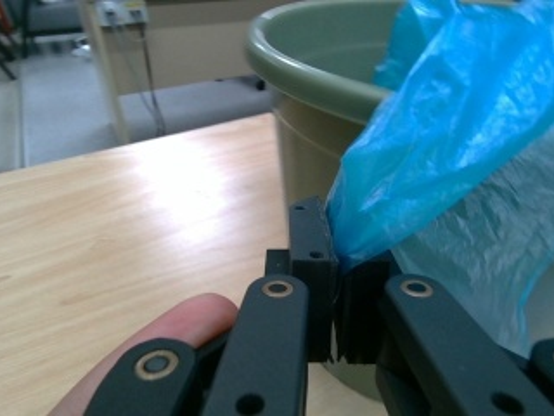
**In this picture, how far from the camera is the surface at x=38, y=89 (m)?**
The surface at x=38, y=89 sits about 2.545 m away.

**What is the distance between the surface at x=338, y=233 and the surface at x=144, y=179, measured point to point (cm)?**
Around 39.7 cm, point to point.

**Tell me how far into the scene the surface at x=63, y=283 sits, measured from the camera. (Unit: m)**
I'd say 0.318 m.

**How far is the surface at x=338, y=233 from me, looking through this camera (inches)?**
Looks like 3.4 in.

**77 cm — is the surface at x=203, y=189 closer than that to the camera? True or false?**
true

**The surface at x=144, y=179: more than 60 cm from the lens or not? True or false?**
false

